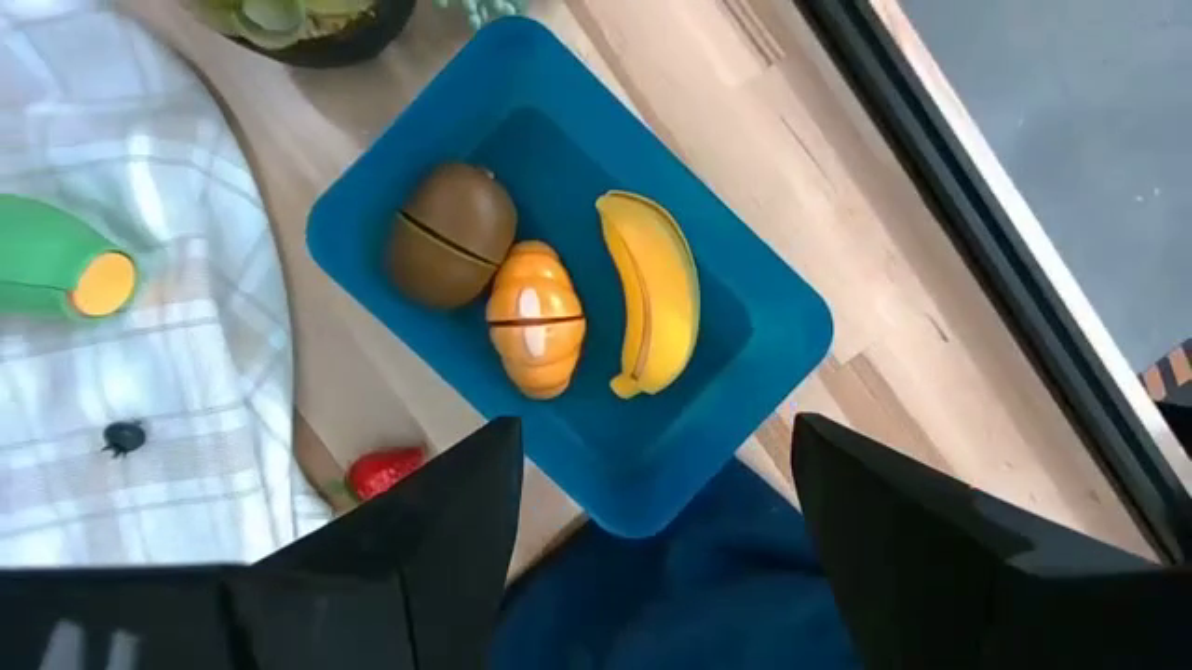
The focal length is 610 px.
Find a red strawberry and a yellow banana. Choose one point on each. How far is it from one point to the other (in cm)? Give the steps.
Red strawberry: pixel (386, 466), depth ≈ 27.7 cm
Yellow banana: pixel (643, 235), depth ≈ 27.5 cm
Gap across the image ≈ 15.8 cm
Depth gap = 27.7 − 27.5 = 0.2 cm
Total distance = √(gap across the image² + depth gap²) = √(15.8² + 0.2²) = 15.8 cm
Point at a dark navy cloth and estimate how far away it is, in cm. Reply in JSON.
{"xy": [704, 596], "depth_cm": 27.7}
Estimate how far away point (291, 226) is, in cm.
29.3
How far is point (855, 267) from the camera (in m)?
0.309
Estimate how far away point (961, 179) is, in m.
0.297
